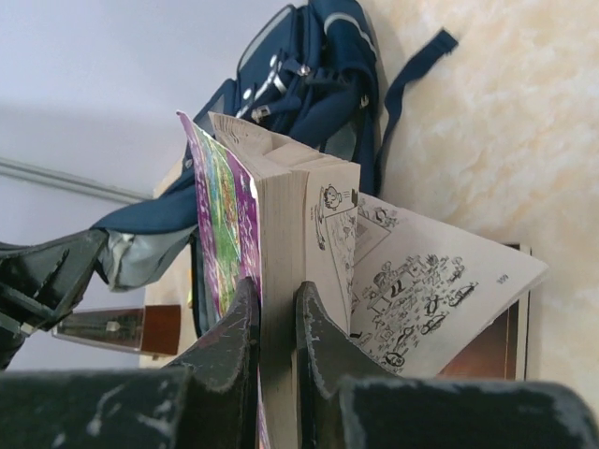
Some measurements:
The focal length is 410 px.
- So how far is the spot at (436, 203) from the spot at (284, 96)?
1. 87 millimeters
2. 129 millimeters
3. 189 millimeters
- 3
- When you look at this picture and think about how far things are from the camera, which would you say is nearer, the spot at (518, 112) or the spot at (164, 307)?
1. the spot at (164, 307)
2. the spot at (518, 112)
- 2
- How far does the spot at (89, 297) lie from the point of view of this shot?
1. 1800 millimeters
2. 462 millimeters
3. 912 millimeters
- 3
